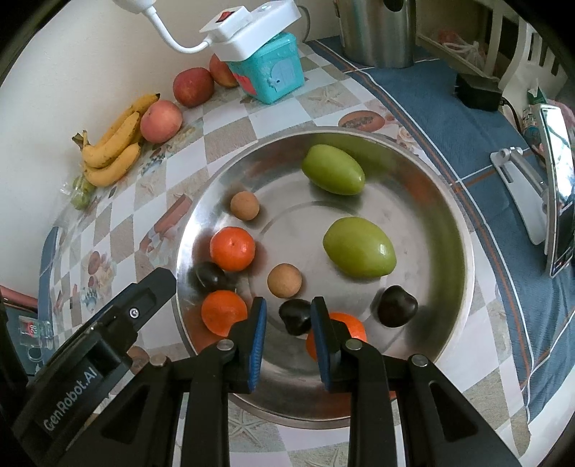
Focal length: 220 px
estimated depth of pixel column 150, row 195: 10.1in
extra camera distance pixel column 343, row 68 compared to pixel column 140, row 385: 7.6in
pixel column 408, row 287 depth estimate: 5.8in
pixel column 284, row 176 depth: 7.9in
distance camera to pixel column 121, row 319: 3.2in
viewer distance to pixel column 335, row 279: 6.6in
